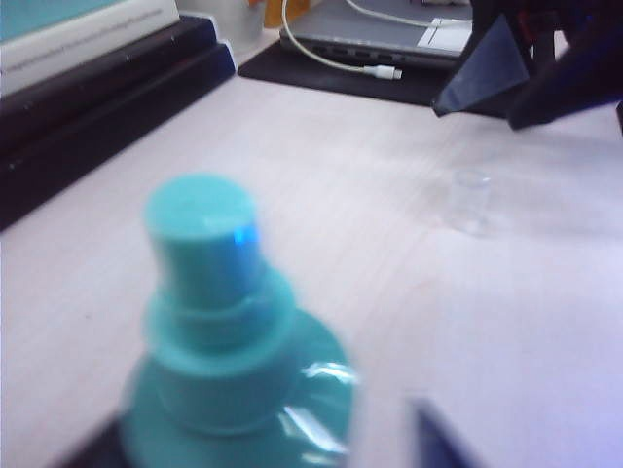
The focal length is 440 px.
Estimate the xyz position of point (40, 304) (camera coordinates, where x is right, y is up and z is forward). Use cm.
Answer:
(-12.2, -3.0, 19.4)

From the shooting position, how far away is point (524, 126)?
0.685 ft

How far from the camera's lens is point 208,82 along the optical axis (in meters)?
0.37

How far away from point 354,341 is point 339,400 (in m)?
0.10

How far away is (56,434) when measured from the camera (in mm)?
150

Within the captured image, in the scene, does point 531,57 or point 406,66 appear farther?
point 406,66

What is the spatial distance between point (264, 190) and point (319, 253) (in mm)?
64

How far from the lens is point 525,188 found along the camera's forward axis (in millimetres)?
266

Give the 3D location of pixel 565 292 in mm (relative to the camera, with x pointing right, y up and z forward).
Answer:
(112, -26, 203)

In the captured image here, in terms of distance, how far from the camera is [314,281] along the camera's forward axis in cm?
20.7

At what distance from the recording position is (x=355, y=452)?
14.7cm

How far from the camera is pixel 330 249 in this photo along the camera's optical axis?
0.733 feet

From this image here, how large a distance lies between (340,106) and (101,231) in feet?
0.67

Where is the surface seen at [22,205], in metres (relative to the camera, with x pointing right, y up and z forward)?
(-0.160, 0.016, 0.239)

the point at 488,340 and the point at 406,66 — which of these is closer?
the point at 488,340

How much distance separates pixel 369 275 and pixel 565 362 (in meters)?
0.09

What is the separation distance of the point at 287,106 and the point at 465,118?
0.452 ft

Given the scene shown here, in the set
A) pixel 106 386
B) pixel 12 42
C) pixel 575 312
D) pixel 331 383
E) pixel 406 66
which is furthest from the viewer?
pixel 406 66

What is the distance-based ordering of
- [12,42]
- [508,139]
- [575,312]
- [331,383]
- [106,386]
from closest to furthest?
[331,383]
[106,386]
[575,312]
[12,42]
[508,139]

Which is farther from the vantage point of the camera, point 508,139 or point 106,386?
point 508,139

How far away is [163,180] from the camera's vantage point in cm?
26.9

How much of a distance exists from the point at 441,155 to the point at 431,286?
12.2 centimetres

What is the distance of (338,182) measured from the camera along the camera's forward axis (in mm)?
270
